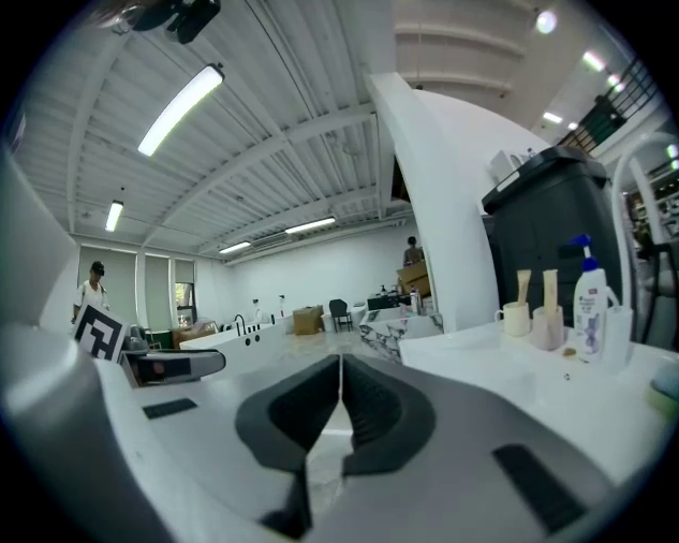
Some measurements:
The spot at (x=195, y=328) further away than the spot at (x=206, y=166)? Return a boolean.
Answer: true
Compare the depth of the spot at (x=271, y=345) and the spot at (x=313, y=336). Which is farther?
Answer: spot at (x=313, y=336)
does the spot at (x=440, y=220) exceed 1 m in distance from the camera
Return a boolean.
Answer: false
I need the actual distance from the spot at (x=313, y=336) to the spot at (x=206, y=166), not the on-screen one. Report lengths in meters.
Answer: 3.73
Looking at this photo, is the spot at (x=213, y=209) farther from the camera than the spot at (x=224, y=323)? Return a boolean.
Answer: false
